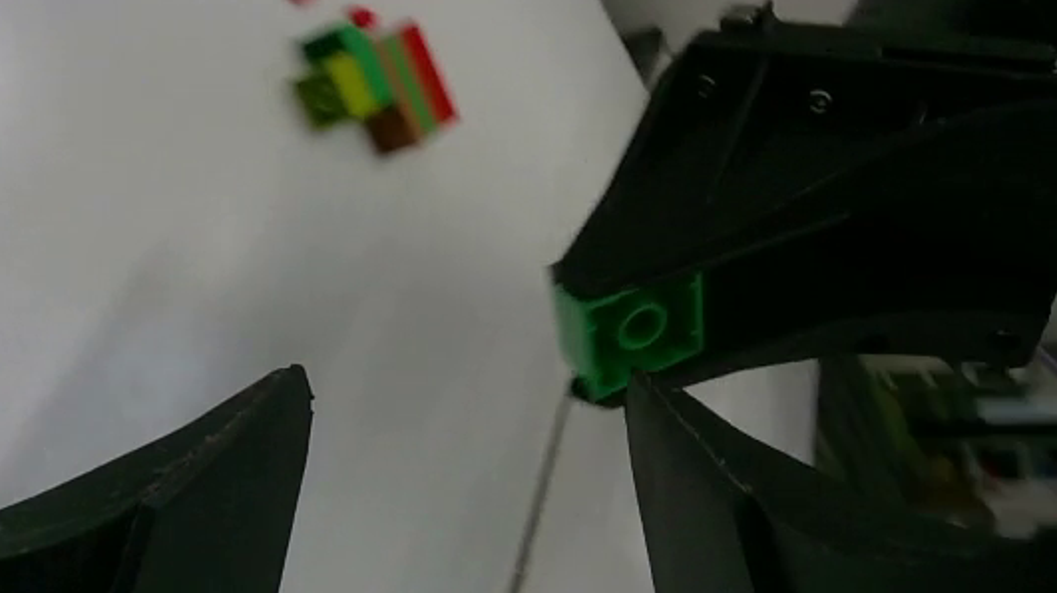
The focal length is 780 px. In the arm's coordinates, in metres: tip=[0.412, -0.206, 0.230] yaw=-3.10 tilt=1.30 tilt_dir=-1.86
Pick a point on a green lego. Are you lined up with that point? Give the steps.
Green lego: pixel (643, 329)
Spot straight below the gripper: (32, 449)
Offset right in the image ≈ 0.061 m
Offset up in the image ≈ 0.020 m
Image right, in the arm's axes = (cos(yaw), sin(yaw)) = (cos(-3.10), sin(-3.10)) = (-0.999, -0.042)
Image up, in the arm's axes = (-sin(yaw), cos(yaw)) = (0.042, -0.999)
Move = offset right × image right + offset up × image up = 0.061 × (-0.999, -0.042) + 0.020 × (0.042, -0.999) = (-0.060, -0.023) m
New position = tip + move = (0.412, -0.206) + (-0.060, -0.023) = (0.352, -0.229) m
Distance to move = √((-0.060)² + (-0.023)²) = 0.064 m
Lined up (within 0.02 m)? 0.064 ≥ 0.02, so no
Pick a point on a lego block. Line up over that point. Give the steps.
Lego block: pixel (317, 90)
Spot straight below the gripper: (32, 449)
Offset right in the image ≈ 0.111 m
Offset up in the image ≈ 0.192 m
Image right, in the arm's axes = (cos(yaw), sin(yaw)) = (cos(-3.10), sin(-3.10)) = (-0.999, -0.042)
Image up, in the arm's axes = (-sin(yaw), cos(yaw)) = (0.042, -0.999)
Move = offset right × image right + offset up × image up = 0.111 × (-0.999, -0.042) + 0.192 × (0.042, -0.999) = (-0.103, -0.196) m
New position = tip + move = (0.412, -0.206) + (-0.103, -0.196) = (0.309, -0.402) m
Distance to move = √((-0.103)² + (-0.196)²) = 0.221 m
Lined up already (within 0.02 m)? 0.221 ≥ 0.02, so no
